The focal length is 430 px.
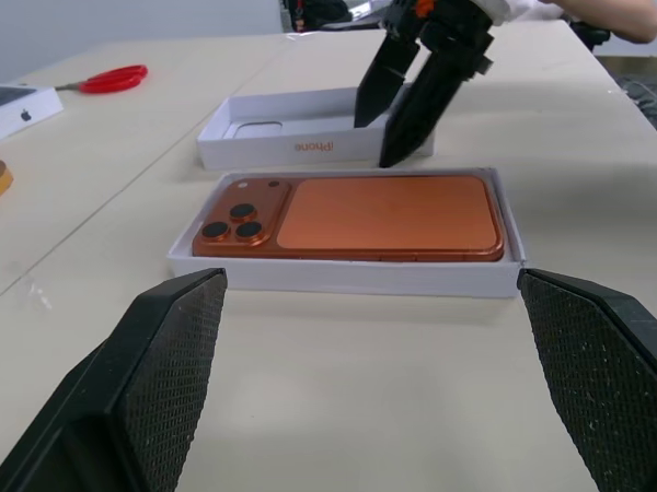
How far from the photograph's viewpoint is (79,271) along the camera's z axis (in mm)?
248

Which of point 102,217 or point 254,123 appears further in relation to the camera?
point 254,123

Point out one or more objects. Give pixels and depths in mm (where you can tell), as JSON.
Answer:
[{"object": "shallow white box", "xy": [344, 277], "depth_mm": 205}, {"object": "lid", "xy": [269, 136]}]

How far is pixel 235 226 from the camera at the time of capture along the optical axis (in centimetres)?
22.9

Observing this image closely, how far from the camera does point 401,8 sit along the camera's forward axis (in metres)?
0.254

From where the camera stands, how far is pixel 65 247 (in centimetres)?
27.0

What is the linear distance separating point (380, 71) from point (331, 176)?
0.299 ft

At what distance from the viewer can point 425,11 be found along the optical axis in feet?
0.771

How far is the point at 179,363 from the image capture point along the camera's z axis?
0.073 meters

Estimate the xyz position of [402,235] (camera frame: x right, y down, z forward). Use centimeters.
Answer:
(3.6, -0.5, 20.9)

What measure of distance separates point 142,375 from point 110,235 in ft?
0.795

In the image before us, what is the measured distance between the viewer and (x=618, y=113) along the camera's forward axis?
1.129ft

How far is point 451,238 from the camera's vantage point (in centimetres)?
20.3

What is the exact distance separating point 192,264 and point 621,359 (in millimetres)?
191

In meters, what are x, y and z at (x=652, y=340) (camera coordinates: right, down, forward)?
(0.049, 0.014, 0.064)

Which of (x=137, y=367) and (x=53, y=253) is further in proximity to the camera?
(x=53, y=253)

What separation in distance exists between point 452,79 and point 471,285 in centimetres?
12.7

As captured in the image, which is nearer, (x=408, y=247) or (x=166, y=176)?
(x=408, y=247)
